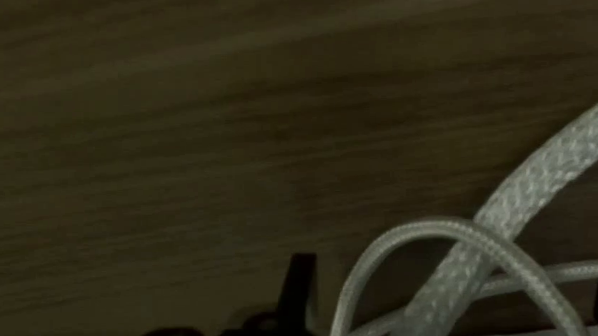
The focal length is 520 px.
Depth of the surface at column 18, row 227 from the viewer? Approximately 7.0 in.
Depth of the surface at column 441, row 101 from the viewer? Approximately 5.8 in.
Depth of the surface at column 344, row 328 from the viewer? Approximately 7.0 in.
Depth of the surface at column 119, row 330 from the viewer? Approximately 8.0 in.
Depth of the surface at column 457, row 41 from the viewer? Approximately 5.5 in.
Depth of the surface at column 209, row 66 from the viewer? Approximately 5.8 in.
